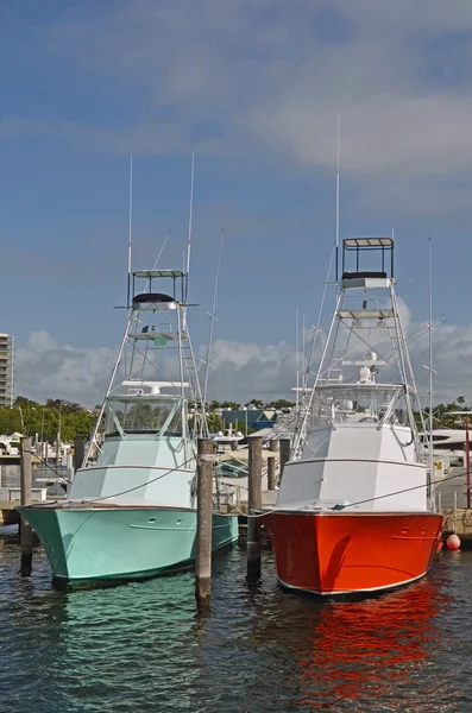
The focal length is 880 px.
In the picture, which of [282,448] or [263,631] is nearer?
[263,631]

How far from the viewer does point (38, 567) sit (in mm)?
27172

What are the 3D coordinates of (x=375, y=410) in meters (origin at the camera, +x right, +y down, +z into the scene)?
(4.02, 1.57, 25.45)

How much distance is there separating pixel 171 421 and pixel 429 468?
7.98 m

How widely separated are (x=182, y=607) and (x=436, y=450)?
43127mm

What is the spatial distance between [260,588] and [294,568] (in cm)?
269

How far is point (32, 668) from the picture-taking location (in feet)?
51.2

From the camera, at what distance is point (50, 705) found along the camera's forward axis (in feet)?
45.0

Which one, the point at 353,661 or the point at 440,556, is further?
the point at 440,556

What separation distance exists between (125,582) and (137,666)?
25.1 feet

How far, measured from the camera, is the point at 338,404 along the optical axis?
25797 millimetres

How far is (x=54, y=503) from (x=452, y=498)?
716 inches

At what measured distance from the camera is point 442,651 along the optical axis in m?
16.9

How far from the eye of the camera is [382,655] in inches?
653

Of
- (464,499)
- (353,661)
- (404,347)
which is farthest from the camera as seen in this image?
(464,499)

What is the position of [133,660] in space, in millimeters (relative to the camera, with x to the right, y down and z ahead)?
(-1869, 5551, 16078)

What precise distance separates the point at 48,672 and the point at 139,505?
312 inches

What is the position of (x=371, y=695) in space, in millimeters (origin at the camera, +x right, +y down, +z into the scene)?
(2213, 5543, 14367)

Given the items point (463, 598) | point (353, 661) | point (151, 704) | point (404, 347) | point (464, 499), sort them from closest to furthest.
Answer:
1. point (151, 704)
2. point (353, 661)
3. point (463, 598)
4. point (404, 347)
5. point (464, 499)

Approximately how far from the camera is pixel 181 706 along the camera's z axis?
13719 millimetres

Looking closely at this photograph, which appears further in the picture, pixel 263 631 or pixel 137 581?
pixel 137 581

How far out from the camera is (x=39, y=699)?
14.0 m

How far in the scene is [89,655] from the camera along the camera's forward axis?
16406 mm
